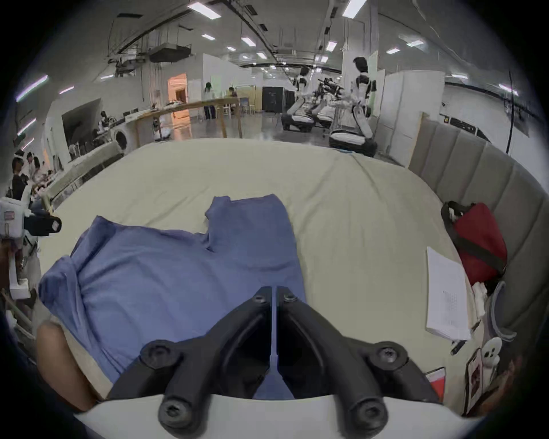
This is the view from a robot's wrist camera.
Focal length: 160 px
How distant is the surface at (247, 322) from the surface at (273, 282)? 165 millimetres
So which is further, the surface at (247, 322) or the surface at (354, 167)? the surface at (354, 167)
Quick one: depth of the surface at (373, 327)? 175 millimetres
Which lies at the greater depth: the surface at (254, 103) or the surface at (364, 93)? the surface at (254, 103)
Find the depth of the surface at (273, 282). 229 millimetres
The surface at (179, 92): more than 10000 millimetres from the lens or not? no
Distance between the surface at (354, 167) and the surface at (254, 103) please 7580 millimetres
